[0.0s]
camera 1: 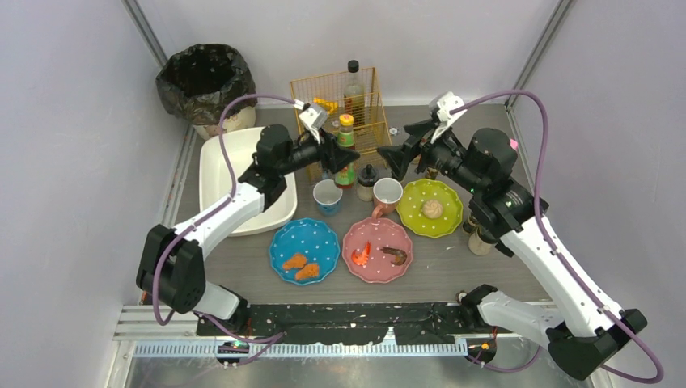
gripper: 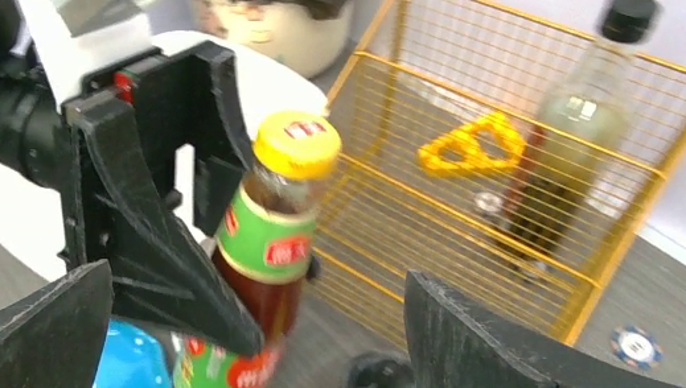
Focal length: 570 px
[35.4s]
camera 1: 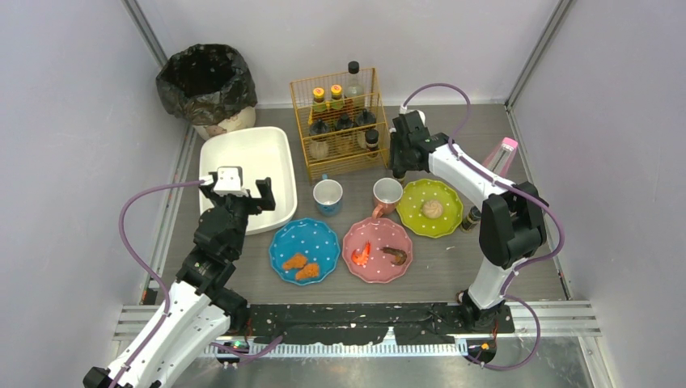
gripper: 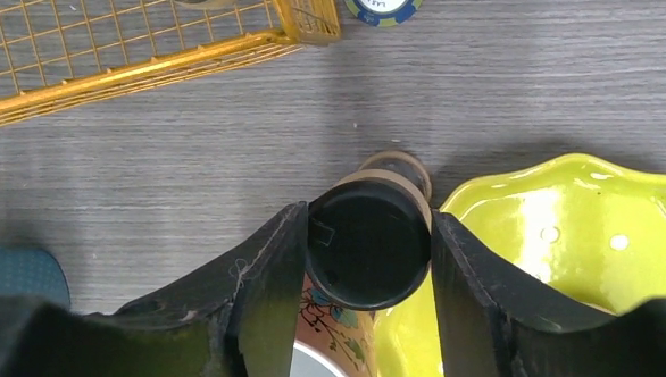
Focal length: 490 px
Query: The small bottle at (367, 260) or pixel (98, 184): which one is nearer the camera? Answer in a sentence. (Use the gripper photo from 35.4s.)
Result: Out of the small bottle at (367, 260) and pixel (98, 184), closest to the camera is the small bottle at (367, 260).
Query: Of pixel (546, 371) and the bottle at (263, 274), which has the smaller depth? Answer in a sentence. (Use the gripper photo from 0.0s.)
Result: Between pixel (546, 371) and the bottle at (263, 274), the lens is nearest to pixel (546, 371).
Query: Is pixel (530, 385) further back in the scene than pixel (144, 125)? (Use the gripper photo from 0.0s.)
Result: No
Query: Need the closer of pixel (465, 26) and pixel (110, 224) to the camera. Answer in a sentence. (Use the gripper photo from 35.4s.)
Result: Between pixel (465, 26) and pixel (110, 224), the one closer to the camera is pixel (465, 26).
